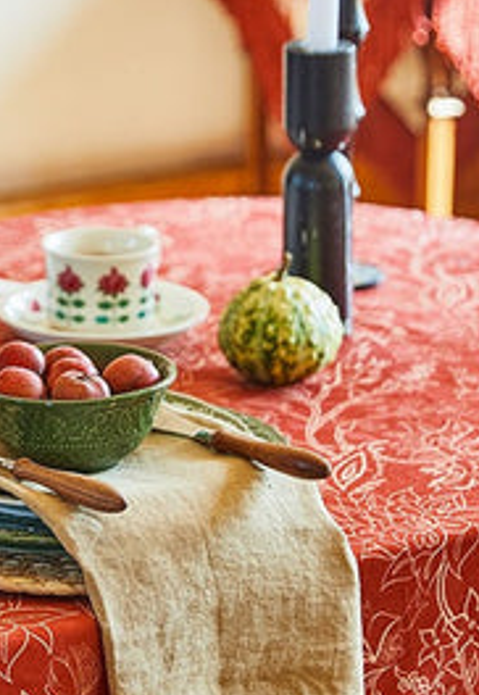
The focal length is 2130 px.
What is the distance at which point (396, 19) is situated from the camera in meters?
2.95

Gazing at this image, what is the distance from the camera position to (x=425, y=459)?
4.37 ft

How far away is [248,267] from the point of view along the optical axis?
1789 millimetres

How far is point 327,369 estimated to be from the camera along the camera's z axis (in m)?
1.52

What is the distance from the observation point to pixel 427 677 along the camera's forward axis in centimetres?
122

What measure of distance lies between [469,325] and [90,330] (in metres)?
0.30

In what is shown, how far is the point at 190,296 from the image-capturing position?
1624 millimetres

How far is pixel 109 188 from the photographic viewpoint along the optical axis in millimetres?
3316

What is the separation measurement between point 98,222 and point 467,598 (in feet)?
2.59

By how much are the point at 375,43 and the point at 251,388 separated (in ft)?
5.17

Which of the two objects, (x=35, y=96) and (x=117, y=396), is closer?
(x=117, y=396)

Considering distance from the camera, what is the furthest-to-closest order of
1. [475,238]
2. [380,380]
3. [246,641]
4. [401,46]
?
[401,46] → [475,238] → [380,380] → [246,641]

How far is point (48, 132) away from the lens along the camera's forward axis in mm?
3238

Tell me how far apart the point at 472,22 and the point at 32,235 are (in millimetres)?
1209

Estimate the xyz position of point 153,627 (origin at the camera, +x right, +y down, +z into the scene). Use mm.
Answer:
(-44, 144, 1091)

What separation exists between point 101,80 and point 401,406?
192 cm

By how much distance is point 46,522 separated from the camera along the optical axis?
1.13 metres

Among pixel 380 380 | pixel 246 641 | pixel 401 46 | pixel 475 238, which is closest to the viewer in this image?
pixel 246 641

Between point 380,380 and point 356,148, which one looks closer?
point 380,380

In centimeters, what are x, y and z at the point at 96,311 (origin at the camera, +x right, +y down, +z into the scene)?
(-10, -3, 154)

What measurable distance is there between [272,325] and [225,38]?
6.61 ft

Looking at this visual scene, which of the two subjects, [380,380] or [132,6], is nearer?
[380,380]

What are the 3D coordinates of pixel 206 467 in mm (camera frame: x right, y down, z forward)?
(-19, 68, 1209)
